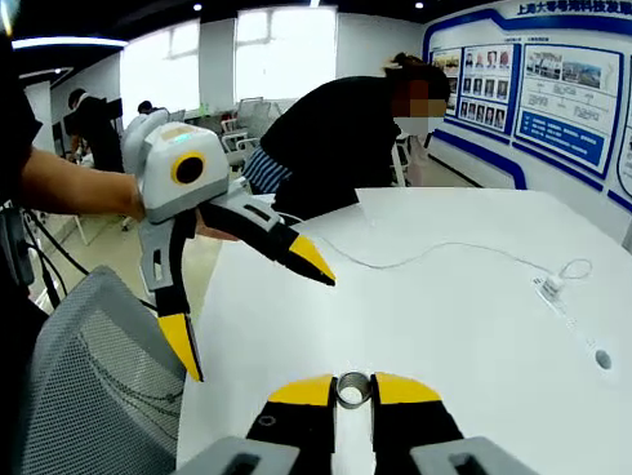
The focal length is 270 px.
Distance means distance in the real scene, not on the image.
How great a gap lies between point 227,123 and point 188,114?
74.1cm

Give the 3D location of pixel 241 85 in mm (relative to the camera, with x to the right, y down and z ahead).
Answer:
(-1293, -2466, 3862)

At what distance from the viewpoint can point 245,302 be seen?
1.309ft

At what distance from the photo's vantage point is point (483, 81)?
7.803ft

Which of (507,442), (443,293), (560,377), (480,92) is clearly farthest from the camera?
(480,92)

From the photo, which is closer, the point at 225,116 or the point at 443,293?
the point at 443,293

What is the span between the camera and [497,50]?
1973 mm

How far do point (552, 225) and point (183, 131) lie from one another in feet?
2.92

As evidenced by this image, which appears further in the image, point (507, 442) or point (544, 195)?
point (544, 195)

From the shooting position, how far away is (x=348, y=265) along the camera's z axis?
1.542 ft

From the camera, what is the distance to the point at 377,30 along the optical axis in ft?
11.38

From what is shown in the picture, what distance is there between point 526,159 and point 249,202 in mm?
2811

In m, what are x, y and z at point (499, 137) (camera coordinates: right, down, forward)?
(1.956, -1.133, 2.326)

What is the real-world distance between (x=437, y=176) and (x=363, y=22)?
113.65 inches

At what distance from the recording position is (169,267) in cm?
18.1

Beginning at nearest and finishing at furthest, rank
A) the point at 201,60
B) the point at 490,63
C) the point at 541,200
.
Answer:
the point at 541,200, the point at 490,63, the point at 201,60

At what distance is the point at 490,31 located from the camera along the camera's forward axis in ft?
6.40

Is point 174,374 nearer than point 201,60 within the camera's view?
Yes

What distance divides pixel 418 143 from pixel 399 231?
83.88 inches

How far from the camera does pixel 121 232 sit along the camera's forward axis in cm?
229.4

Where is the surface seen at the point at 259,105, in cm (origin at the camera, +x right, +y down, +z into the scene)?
(-82.0, -180.6, 338.4)

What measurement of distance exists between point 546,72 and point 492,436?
2.79 m

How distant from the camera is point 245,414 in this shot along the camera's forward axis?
24.3 cm
